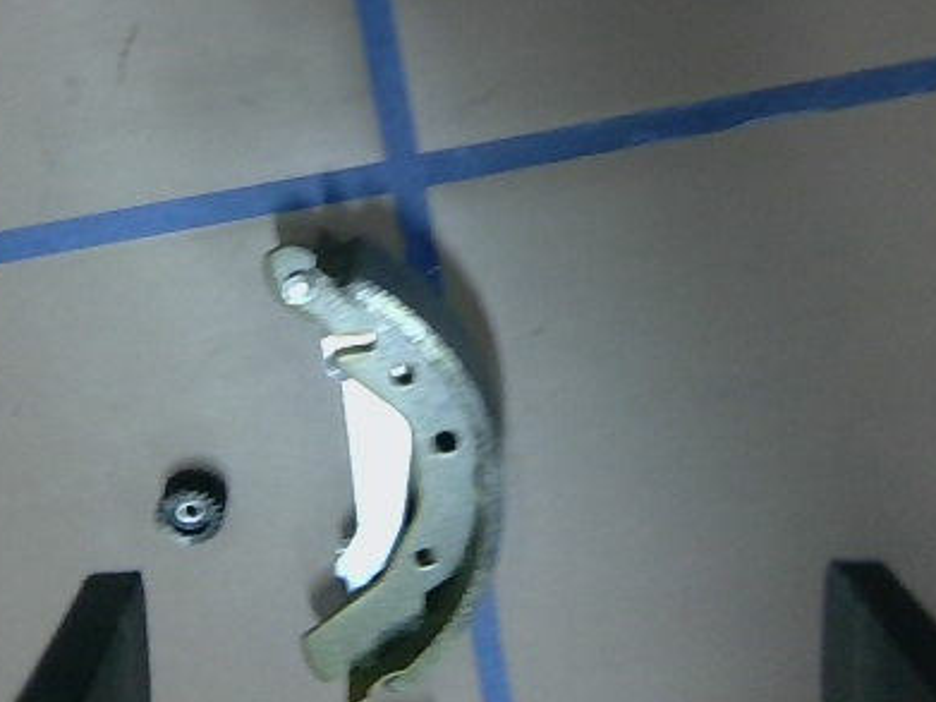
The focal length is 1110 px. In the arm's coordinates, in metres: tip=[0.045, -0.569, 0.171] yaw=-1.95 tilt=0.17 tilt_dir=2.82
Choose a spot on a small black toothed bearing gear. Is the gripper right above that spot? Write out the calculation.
Small black toothed bearing gear: pixel (190, 511)
Going straight down, the gripper lands at: (430, 217)
Offset right in the image ≈ -0.078 m
Offset up in the image ≈ -0.094 m
Image right, in the arm's axes = (cos(yaw), sin(yaw)) = (cos(-1.95), sin(-1.95)) = (-0.370, -0.929)
Image up, in the arm's axes = (-sin(yaw), cos(yaw)) = (0.929, -0.370)
Move = offset right * image right + offset up * image up = -0.078 * (-0.370, -0.929) + (-0.094) * (0.929, -0.370) = (-0.058, 0.107) m
Target = tip + move = (0.045, -0.569) + (-0.058, 0.107) = (-0.013, -0.462) m
Distance to move = sqrt((-0.058)^2 + 0.107^2) = 0.122 m
Lined up (within 0.02 m)? 0.122 >= 0.02, so no
